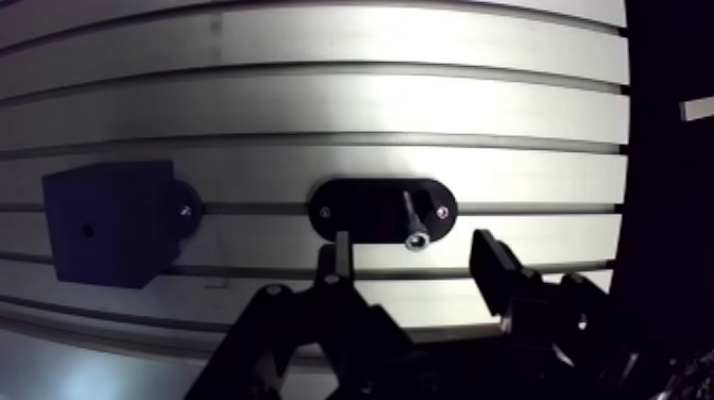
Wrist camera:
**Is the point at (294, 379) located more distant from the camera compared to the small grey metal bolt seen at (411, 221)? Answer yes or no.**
yes

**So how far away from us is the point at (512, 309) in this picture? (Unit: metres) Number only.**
0.11

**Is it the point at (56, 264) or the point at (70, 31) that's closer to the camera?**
point at (56, 264)

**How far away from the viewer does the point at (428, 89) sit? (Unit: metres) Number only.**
0.27

